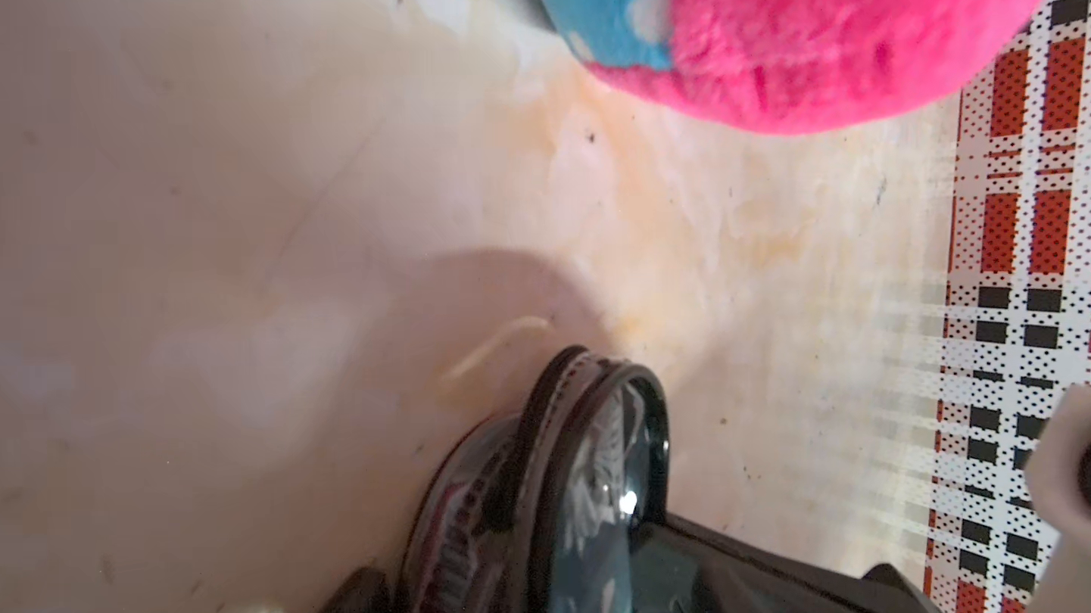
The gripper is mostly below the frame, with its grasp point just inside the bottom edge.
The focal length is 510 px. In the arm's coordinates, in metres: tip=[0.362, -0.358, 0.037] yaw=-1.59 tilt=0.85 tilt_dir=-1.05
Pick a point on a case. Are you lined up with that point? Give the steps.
Case: pixel (584, 484)
Going straight down, the gripper lands at: (539, 595)
Gap right in the image ≈ 0.008 m
Gap up in the image ≈ 0.019 m
Image right, in the arm's axes = (cos(yaw), sin(yaw)) = (cos(-1.59), sin(-1.59)) = (-0.019, -1.000)
Image up, in the arm's axes = (-sin(yaw), cos(yaw)) = (1.000, -0.019)
Move = gap right × image right + gap up × image up = 0.008 × (-0.019, -1.000) + 0.019 × (1.000, -0.019) = (0.019, -0.008) m
New position = tip + move = (0.362, -0.358) + (0.019, -0.008) = (0.381, -0.366) m
Length of the move = √(0.019² + (-0.008)²) = 0.021 m
Lined up (within 0.02 m)? 0.021 ≥ 0.02, so no
